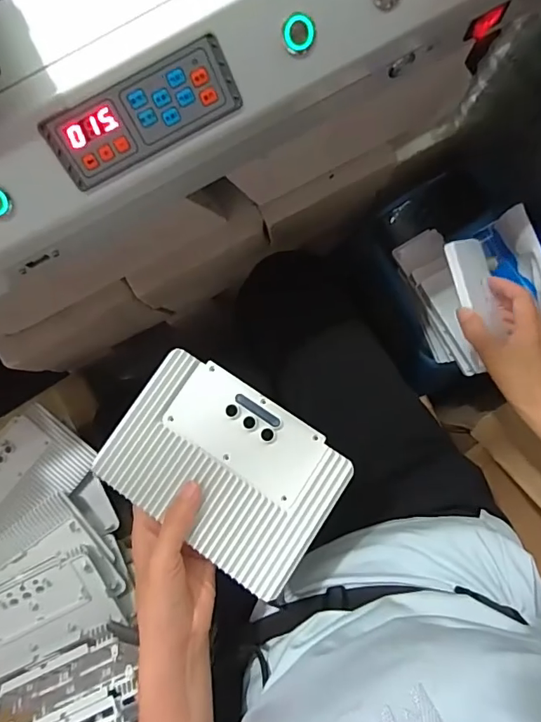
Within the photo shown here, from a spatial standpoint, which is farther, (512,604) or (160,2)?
(512,604)

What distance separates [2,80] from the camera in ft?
0.884

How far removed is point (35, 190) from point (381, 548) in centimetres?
41.3

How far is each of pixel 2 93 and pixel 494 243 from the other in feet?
1.846

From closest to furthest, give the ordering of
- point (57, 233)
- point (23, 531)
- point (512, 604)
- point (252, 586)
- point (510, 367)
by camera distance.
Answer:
point (57, 233) < point (252, 586) < point (512, 604) < point (510, 367) < point (23, 531)

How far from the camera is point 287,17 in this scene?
276mm

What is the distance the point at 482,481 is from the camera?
54.2 cm

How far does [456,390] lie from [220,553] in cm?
57.2

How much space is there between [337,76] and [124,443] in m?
0.318

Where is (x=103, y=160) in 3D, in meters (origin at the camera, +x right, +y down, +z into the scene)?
(-0.103, -0.124, 0.288)

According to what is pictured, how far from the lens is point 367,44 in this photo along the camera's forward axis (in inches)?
11.67

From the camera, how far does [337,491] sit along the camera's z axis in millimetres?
386

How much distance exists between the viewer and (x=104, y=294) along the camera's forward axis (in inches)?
26.85

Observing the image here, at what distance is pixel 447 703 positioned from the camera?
225mm

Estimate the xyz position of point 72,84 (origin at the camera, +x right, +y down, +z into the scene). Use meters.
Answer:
(-0.114, -0.159, 0.269)

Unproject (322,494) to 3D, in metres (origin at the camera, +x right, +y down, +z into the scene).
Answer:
(0.042, 0.110, 0.387)

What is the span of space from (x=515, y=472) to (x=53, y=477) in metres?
0.646

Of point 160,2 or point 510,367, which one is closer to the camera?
point 160,2

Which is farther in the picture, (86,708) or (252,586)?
(86,708)

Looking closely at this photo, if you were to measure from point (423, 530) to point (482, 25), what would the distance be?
0.429m

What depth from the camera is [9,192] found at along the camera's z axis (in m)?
0.288

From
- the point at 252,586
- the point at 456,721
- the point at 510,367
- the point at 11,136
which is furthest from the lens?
the point at 510,367

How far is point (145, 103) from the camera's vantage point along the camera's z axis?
0.279 m
